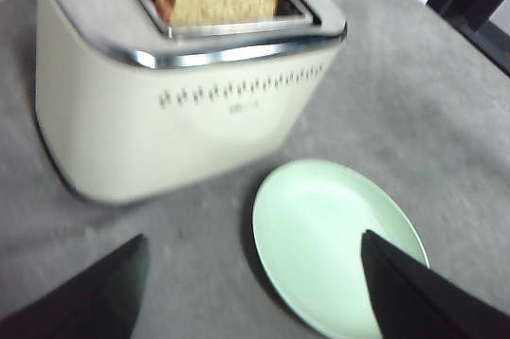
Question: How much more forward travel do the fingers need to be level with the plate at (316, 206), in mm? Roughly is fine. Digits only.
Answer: 330

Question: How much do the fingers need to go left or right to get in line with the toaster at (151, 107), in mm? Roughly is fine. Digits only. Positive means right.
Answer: -75

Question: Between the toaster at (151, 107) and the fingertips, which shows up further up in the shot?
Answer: the toaster at (151, 107)

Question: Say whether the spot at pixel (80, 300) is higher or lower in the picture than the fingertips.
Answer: lower

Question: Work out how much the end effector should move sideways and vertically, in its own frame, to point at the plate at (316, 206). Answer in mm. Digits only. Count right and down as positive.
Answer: 67, 173

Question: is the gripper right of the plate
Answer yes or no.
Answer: no

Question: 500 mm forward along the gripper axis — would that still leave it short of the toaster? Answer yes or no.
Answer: no

